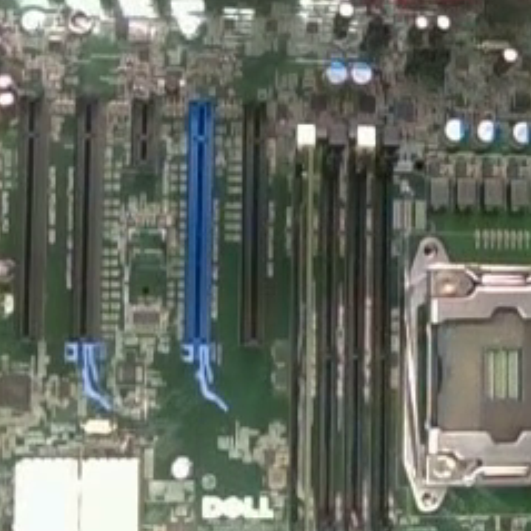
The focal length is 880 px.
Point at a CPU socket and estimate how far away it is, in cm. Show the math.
Pixel: (507, 405)
Endpoints: (506, 486), (510, 266)
Span in pixels = sqrt((510 - 506)^2 + (486 - 266)^2) = 220 px
True span: about 8.5 cm
Distance = focal length * true span / span in pixels = 880 * 8.5 / 220 = 34.0 cm
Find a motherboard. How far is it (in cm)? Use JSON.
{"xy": [309, 294], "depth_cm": 33.5}
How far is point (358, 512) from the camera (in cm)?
33.2
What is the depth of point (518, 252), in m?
0.34
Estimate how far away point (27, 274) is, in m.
0.32
